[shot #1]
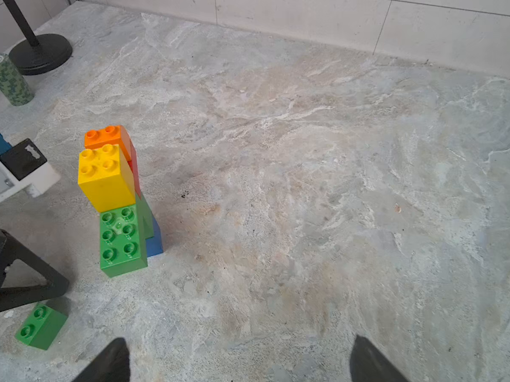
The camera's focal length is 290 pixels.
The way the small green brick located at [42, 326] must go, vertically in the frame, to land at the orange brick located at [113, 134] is up.
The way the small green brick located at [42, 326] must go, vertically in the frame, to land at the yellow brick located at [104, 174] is up.
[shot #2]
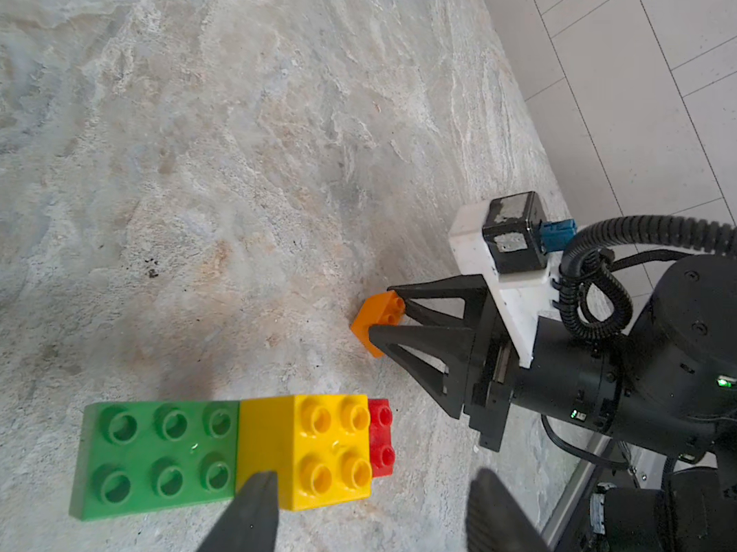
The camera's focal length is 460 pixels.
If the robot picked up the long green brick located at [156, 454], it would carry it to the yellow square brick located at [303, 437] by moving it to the right in the frame.
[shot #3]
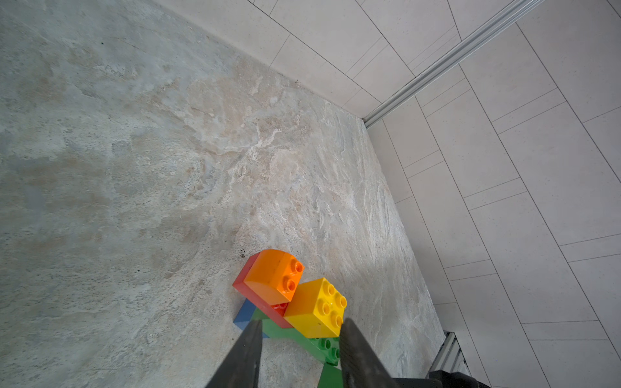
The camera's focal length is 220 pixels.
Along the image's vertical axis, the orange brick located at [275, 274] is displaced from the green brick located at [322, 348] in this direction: up.
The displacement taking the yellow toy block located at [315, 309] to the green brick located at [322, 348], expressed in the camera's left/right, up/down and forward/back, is 0.9 cm to the right, 5.2 cm down and 3.8 cm forward.
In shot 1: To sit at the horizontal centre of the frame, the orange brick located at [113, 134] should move right.
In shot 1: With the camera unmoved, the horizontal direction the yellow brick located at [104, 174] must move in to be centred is right.
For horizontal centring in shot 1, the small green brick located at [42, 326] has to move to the right.
